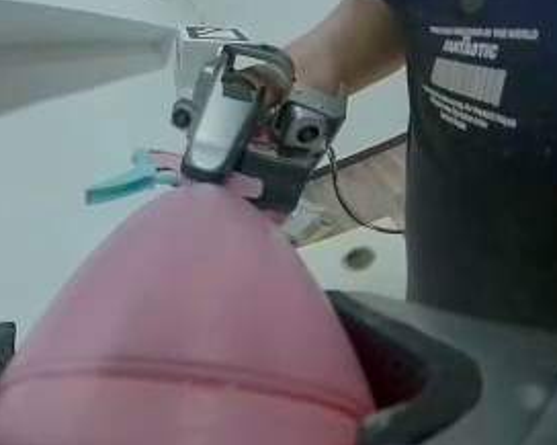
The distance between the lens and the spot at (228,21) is 6.4 feet.
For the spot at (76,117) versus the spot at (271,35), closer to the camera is the spot at (76,117).
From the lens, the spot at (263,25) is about 6.6 feet away.
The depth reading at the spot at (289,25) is 6.7 feet.
